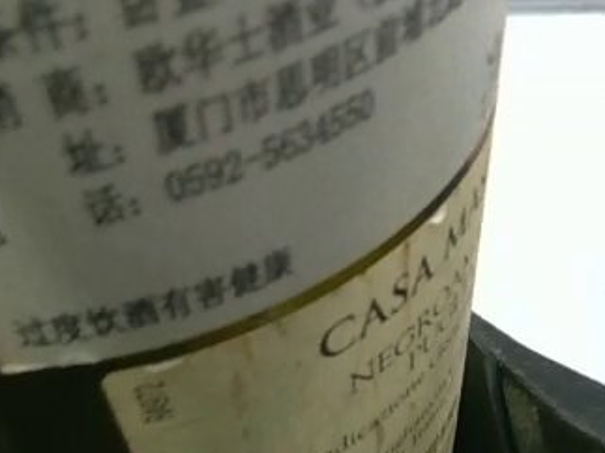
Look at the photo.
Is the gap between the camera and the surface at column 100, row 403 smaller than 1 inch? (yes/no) no
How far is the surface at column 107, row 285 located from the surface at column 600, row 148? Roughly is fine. roughly 20 inches
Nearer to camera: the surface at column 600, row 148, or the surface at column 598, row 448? the surface at column 598, row 448
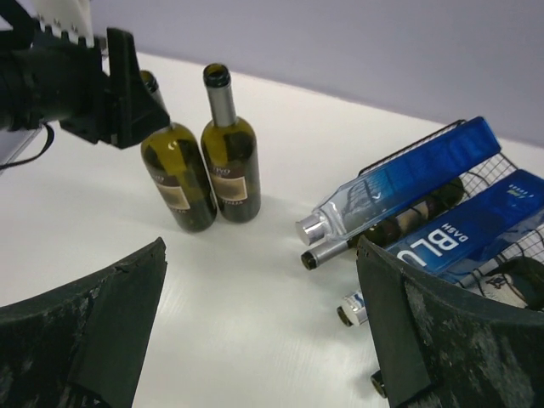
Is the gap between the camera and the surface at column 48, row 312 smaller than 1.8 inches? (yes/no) no
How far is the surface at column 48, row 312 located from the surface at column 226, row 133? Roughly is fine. roughly 14 inches
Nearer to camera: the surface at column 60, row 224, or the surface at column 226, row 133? the surface at column 226, row 133
